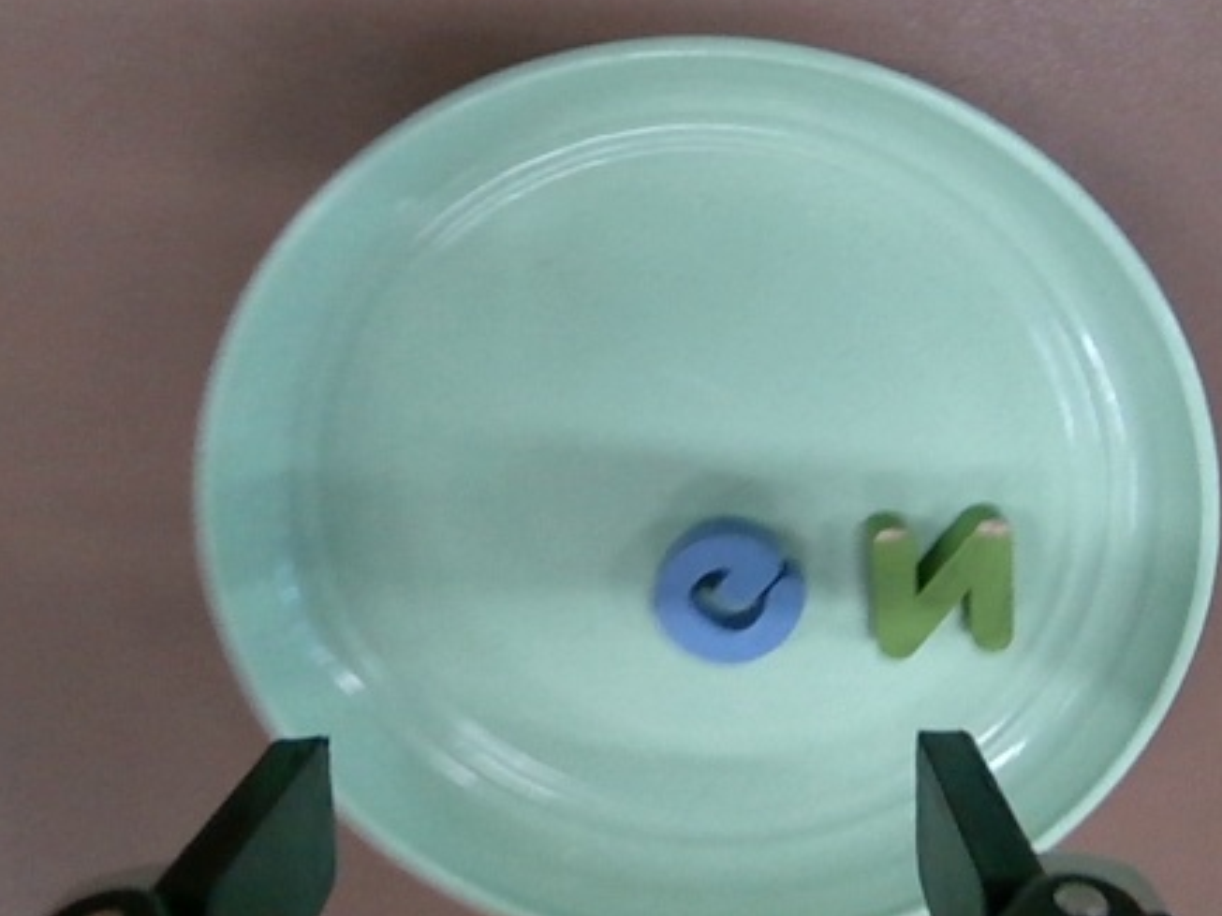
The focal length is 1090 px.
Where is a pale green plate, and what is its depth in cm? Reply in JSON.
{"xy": [495, 248], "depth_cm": 21.5}
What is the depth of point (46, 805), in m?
0.267
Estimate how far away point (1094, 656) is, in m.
0.224
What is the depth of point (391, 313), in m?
0.219
